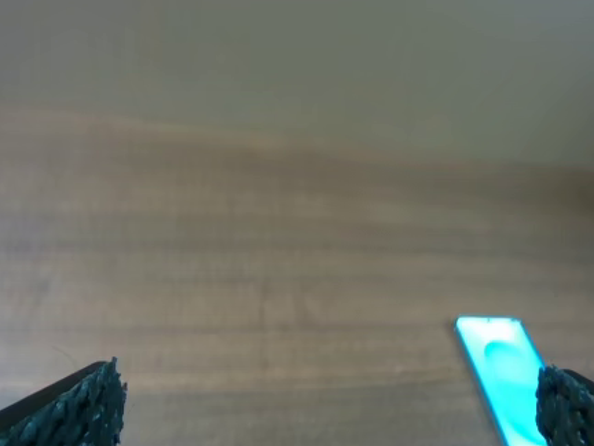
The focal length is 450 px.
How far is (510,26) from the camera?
0.569 meters

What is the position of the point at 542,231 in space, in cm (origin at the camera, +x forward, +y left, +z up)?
(55.0, -31.9, -1.2)

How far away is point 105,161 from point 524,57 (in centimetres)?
55.9

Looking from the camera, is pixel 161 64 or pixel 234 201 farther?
pixel 161 64

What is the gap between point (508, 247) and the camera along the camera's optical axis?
51.1cm

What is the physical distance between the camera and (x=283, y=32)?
545 mm

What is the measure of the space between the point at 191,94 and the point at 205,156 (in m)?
0.093

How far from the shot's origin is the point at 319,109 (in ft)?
2.019

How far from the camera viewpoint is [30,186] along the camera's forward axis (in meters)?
0.451

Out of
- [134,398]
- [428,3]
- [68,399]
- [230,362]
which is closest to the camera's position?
[68,399]

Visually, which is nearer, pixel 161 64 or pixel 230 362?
pixel 230 362

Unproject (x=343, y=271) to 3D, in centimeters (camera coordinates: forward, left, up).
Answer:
(42.8, -4.5, -4.7)

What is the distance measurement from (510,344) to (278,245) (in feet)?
0.766

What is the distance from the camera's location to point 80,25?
519 millimetres

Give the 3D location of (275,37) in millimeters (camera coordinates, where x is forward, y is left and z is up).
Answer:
(549, 25, 225)

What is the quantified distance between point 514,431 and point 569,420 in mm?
282

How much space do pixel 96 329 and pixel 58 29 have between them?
1.192ft

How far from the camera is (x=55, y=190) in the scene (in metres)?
0.452

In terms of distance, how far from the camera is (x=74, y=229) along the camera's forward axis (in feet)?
1.361

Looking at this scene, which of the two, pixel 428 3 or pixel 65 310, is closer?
pixel 65 310

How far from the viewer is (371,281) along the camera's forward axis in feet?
1.390

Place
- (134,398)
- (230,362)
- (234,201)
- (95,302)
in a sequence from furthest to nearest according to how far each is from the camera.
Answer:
(234,201) > (95,302) > (230,362) > (134,398)

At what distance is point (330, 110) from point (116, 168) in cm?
28.6
